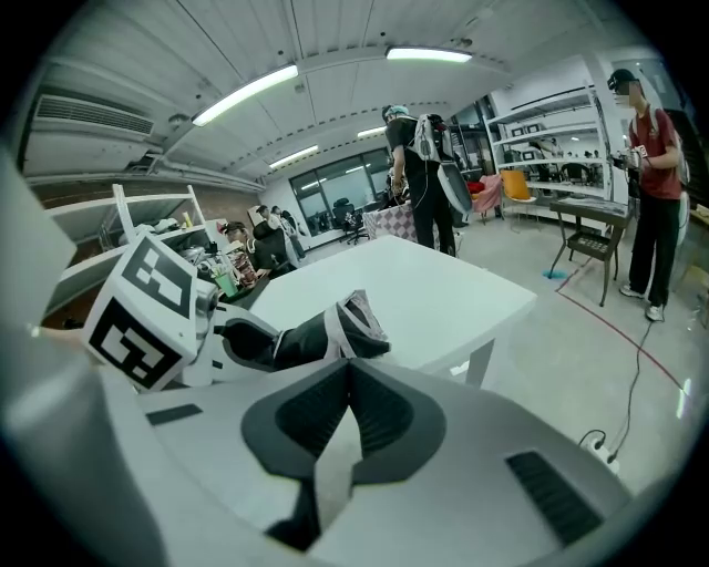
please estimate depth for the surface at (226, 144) 2062 millimeters
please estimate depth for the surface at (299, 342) 139 millimeters
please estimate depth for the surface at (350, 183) 4487 millimeters
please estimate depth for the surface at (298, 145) 3304 millimeters
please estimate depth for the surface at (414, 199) 1290 millimeters
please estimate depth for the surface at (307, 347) 137 millimeters
